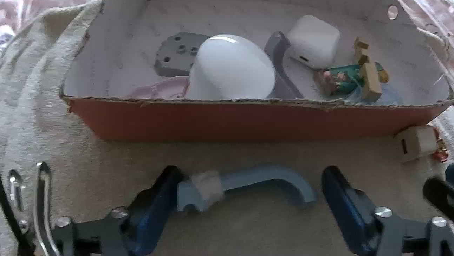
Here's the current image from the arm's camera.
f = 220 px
The white case @ x=314, y=45 is approximately 4.2 centimetres in width.
Measured from the camera, the closer of the red cardboard box @ x=253, y=120 and the wooden toy @ x=365, y=75 is the red cardboard box.
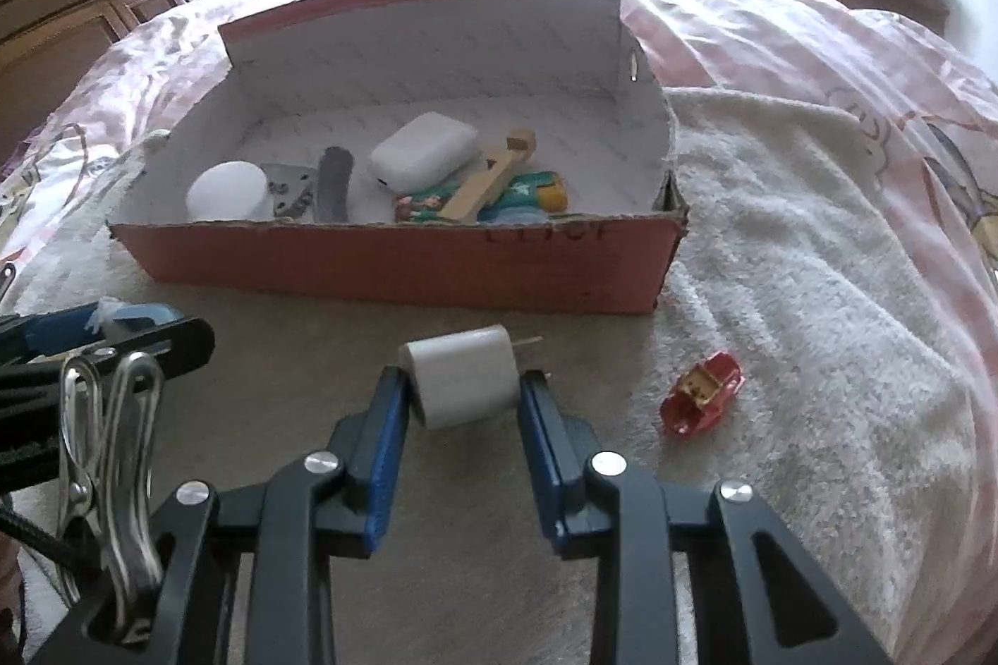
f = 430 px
The white charger plug @ x=463, y=384 is approximately 2.8 centimetres in width.
Measured from the camera, the closer of the blanket @ x=793, y=281 and the white charger plug @ x=463, y=384 is the white charger plug.
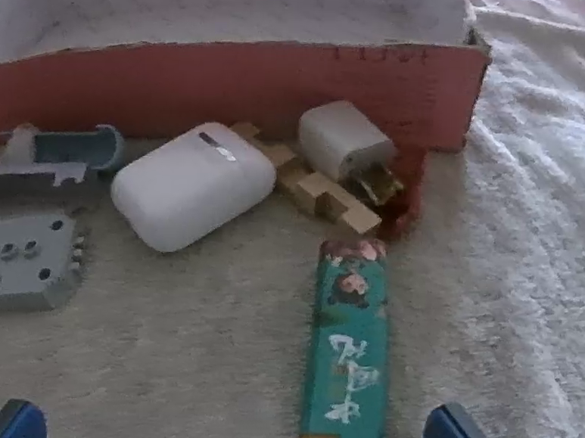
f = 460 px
The white rounded plastic case @ x=195, y=195 is approximately 5.3 centimetres in width.
